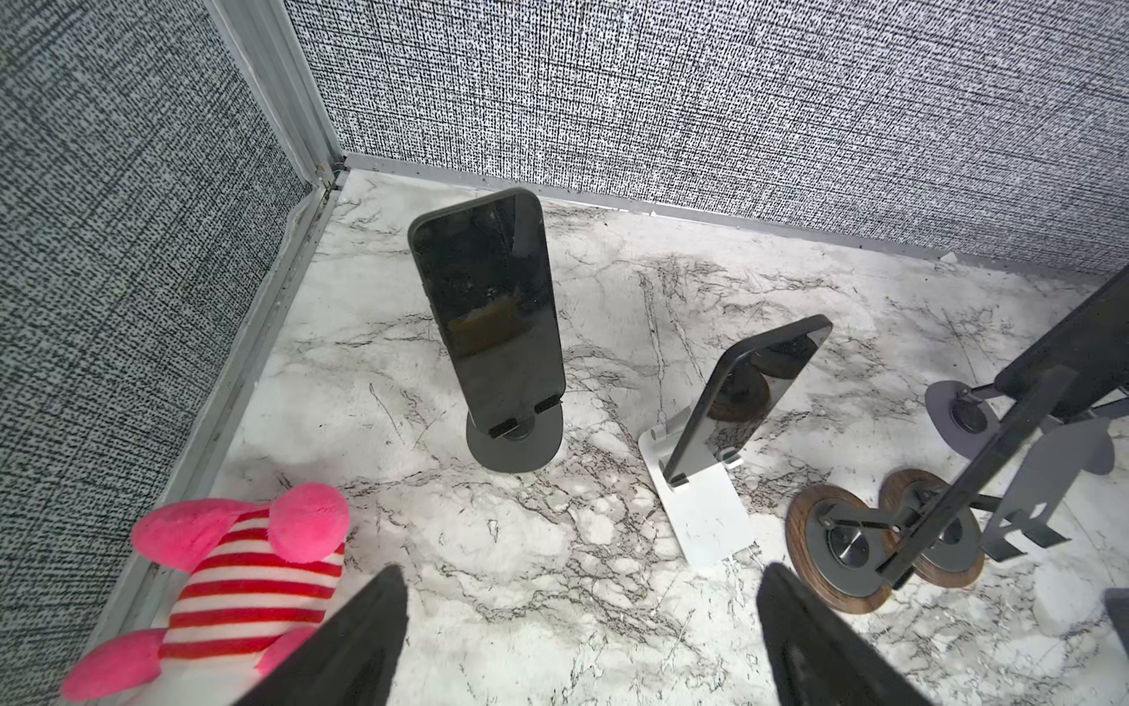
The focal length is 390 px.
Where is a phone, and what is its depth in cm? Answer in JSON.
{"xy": [480, 251], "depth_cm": 20.7}
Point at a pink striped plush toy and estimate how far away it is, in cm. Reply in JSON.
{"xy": [260, 557], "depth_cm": 22.0}
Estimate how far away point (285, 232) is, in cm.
45.2
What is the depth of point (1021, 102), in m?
0.408
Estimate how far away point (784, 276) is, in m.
0.467
